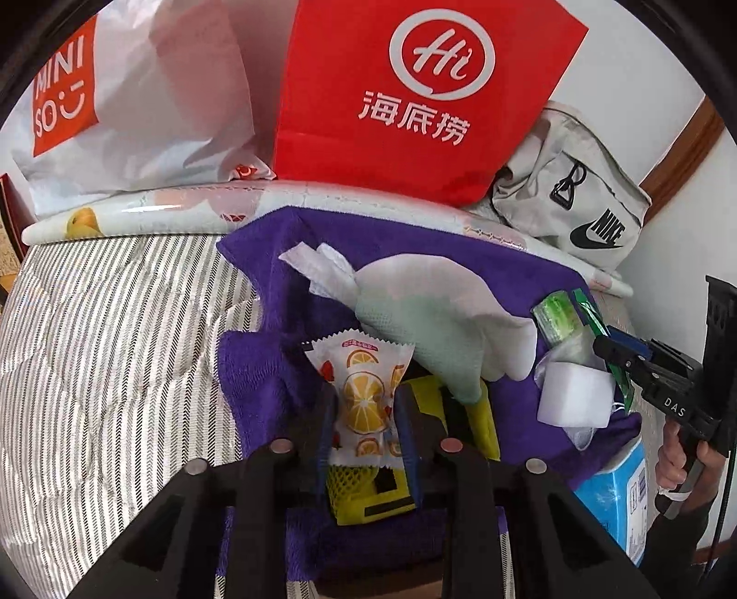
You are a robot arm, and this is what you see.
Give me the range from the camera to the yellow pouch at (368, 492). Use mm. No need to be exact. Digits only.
120

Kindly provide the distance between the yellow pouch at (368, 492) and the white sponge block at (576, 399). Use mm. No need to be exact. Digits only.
163

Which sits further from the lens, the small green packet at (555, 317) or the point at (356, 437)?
small green packet at (555, 317)

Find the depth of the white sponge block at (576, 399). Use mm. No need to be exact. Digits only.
161

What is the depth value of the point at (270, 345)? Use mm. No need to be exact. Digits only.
120

